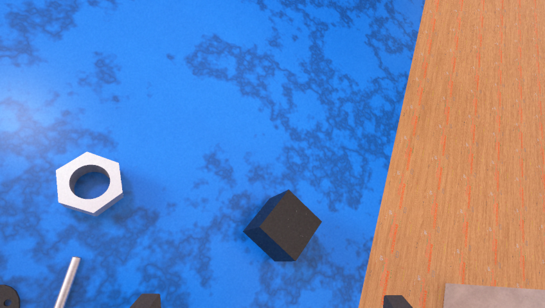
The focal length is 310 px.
Input: The nut at pixel (81, 169) and the spot at pixel (472, 178): which one is nearer to the camera?
Output: the nut at pixel (81, 169)
Input: The spot at pixel (540, 299) and the block at pixel (283, 227): which one is nearer to the camera?
Output: the block at pixel (283, 227)
Input: The spot at pixel (16, 301) and the spot at pixel (171, 172): which one is nearer to the camera?
Output: the spot at pixel (16, 301)
Input: What's the spatial distance between the spot at pixel (9, 284) and the spot at pixel (262, 236)? Use mm. No need to be exact. Say it as you would aloud.
Output: one hundred sixty-eight millimetres
